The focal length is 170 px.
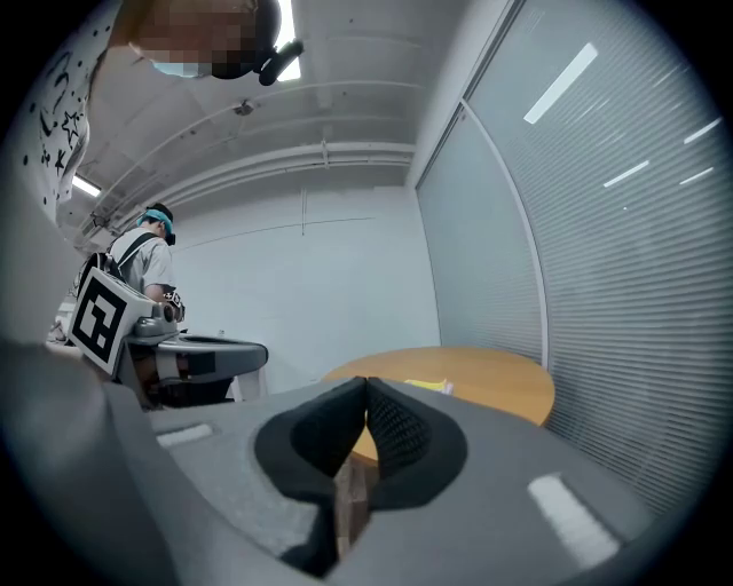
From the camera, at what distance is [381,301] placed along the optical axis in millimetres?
1890

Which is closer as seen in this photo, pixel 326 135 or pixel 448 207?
pixel 448 207

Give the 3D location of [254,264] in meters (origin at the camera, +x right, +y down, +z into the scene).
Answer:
(-1.377, -0.317, 1.865)

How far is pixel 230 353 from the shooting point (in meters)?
0.138

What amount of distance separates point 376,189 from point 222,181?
6.562 feet

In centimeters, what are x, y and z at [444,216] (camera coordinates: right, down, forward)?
(67.9, -66.0, 139.4)

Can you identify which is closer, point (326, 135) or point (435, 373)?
point (435, 373)

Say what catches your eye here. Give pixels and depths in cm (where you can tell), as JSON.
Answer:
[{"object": "book", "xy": [426, 388]}, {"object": "table", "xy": [491, 383], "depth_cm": 49.6}]

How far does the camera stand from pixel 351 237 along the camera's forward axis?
2.015 m

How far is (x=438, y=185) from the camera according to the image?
4.651 ft

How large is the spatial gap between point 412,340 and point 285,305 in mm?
1467

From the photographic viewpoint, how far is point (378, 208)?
2.116 meters

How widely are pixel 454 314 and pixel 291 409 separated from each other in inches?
60.73

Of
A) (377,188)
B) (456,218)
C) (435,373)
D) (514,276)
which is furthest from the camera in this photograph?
(377,188)

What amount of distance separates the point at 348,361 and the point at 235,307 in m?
1.484

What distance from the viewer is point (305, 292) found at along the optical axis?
186.4 centimetres

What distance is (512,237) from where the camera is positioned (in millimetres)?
753

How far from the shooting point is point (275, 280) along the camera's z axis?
185.8 cm
